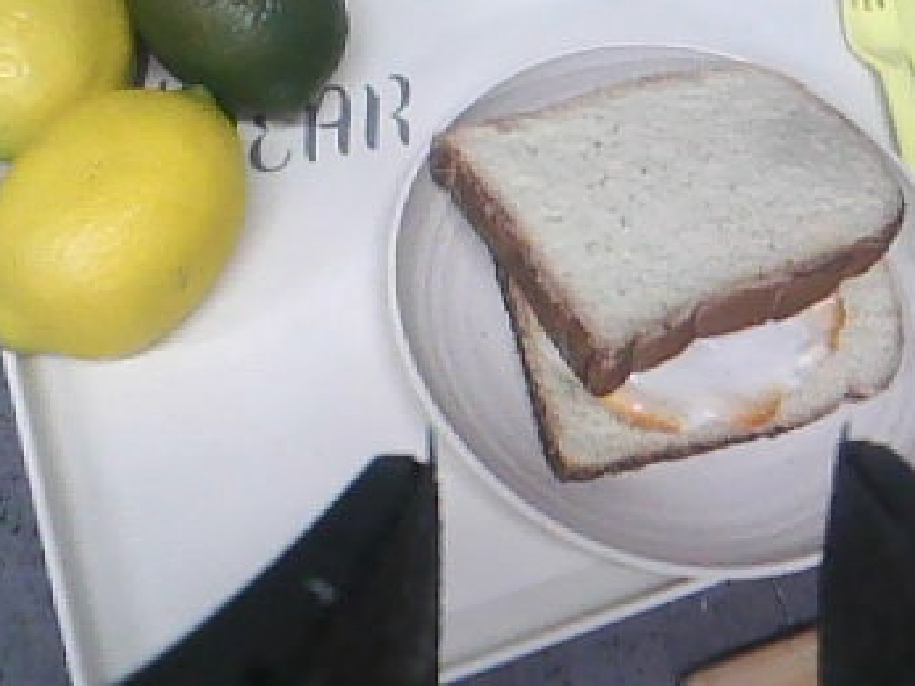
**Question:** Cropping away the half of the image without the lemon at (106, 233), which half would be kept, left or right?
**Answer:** left

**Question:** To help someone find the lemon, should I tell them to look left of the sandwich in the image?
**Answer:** yes

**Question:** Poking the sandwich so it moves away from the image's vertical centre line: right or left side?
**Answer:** left

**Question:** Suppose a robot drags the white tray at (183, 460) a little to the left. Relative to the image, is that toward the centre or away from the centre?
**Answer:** away from the centre

